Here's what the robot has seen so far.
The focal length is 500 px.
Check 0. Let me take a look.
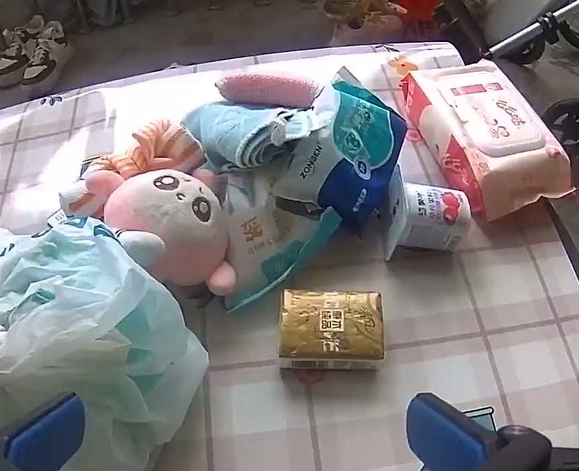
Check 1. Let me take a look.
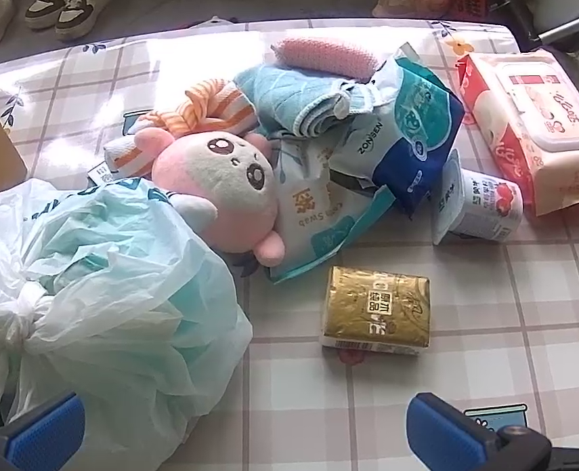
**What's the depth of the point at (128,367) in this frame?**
about 25.1 cm

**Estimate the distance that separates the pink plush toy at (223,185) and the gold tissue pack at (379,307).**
about 13.8 cm

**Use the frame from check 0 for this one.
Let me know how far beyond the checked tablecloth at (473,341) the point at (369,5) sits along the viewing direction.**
about 98.3 cm

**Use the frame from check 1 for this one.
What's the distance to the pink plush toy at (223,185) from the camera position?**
about 34.8 cm

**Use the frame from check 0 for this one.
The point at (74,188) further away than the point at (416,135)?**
no

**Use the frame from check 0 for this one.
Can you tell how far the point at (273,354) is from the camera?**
about 37.4 cm

